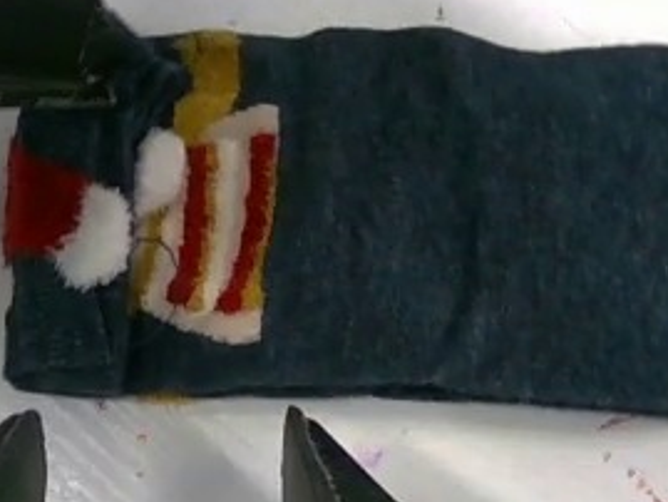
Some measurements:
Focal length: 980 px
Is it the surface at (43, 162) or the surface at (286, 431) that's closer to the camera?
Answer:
The surface at (286, 431).
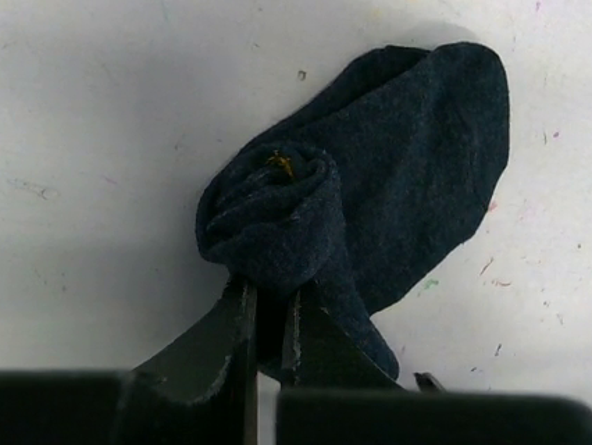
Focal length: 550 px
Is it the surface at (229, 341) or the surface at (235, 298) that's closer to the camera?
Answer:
The surface at (229, 341).
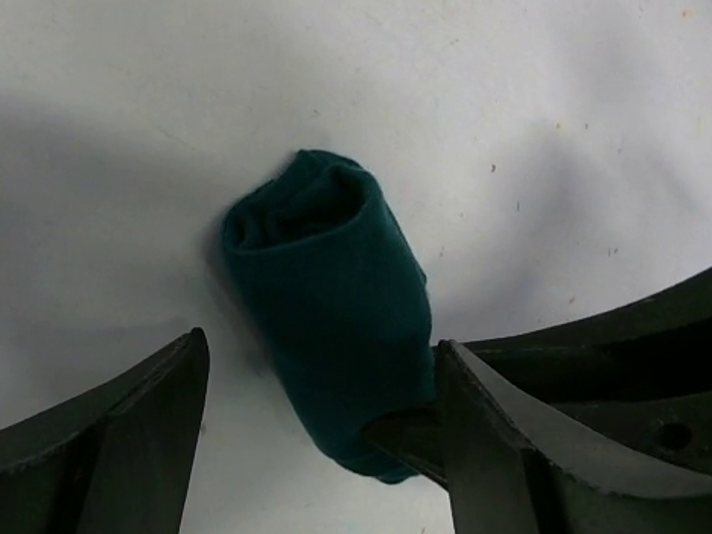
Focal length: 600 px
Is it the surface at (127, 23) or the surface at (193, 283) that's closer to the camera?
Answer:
The surface at (127, 23).
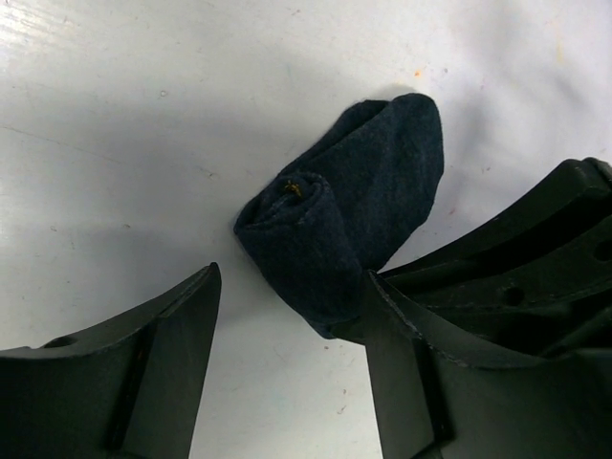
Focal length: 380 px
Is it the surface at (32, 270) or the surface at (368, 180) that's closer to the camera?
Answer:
The surface at (32, 270).
